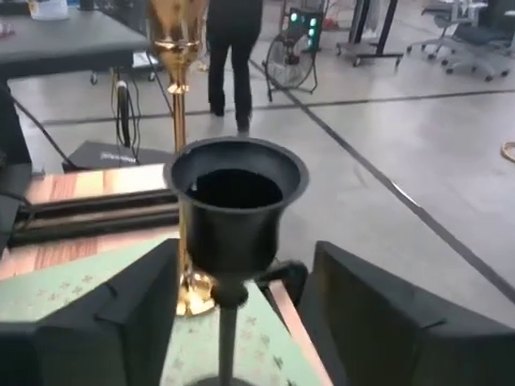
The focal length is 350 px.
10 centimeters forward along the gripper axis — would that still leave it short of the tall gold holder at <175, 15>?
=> No
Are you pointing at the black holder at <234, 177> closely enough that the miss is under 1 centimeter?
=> No
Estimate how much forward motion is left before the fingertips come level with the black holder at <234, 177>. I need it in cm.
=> 1.5 centimeters
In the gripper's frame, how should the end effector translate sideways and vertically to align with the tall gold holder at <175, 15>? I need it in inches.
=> Left 1.1 inches, up 3.0 inches
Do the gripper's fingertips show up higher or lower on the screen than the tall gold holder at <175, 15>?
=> Lower
